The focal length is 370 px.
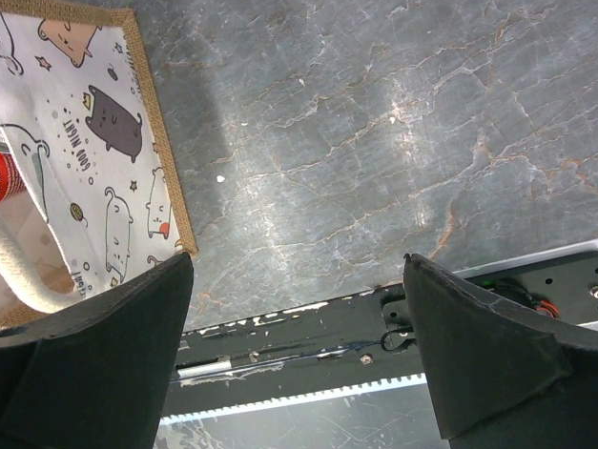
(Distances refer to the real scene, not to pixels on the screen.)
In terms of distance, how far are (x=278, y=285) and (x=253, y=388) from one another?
0.146 meters

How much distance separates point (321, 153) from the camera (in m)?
0.319

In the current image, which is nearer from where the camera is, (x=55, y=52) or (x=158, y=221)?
(x=55, y=52)

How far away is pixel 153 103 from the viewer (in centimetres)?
31.3

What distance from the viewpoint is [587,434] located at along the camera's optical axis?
0.059m

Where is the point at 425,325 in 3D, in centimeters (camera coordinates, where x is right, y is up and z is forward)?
(4.2, -3.4, 12.4)

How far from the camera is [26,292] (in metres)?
0.180

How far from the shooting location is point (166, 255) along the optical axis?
0.326 metres

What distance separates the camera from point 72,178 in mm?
219

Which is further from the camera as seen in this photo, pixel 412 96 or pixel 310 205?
pixel 310 205

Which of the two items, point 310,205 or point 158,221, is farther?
point 310,205

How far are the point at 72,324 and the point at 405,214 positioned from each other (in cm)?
29.2

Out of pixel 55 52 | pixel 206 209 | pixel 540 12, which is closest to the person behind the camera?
pixel 55 52

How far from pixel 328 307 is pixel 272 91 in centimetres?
21.5

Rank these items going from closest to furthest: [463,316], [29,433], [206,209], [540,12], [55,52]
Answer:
[29,433] → [463,316] → [55,52] → [540,12] → [206,209]

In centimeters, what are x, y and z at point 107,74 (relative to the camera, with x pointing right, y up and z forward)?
(-13.6, 10.7, 26.3)

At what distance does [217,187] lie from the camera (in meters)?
0.343

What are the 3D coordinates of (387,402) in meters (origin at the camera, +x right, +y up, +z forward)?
(0.100, -0.202, 0.418)

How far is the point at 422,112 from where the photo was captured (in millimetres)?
296

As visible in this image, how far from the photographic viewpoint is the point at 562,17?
260mm

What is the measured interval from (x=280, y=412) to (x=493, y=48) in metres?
0.429

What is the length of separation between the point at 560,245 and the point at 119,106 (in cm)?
38.1

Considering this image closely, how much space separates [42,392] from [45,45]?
0.728 ft
